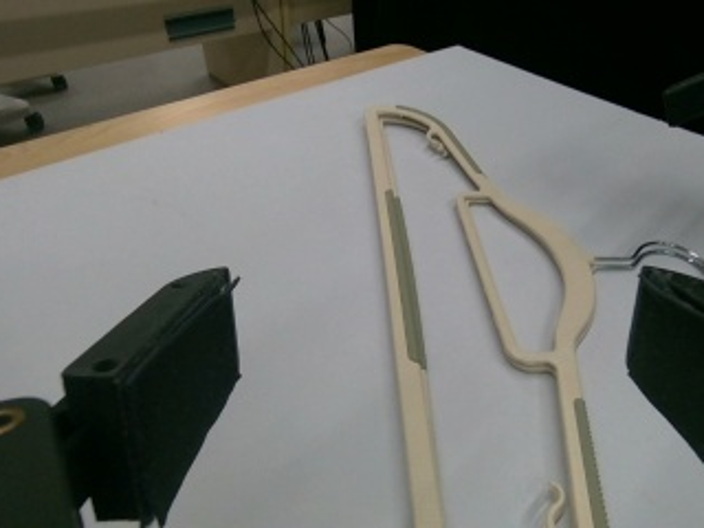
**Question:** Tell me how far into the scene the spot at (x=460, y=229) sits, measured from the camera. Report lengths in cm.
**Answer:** 32.6 cm

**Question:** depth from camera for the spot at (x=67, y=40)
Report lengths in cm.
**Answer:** 123.9 cm

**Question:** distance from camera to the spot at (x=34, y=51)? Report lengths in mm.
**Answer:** 1211 mm

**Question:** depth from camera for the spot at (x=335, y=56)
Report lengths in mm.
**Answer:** 1871 mm

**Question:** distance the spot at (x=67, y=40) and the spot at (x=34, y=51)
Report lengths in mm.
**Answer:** 79 mm

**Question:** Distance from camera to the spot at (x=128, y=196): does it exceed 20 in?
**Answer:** No

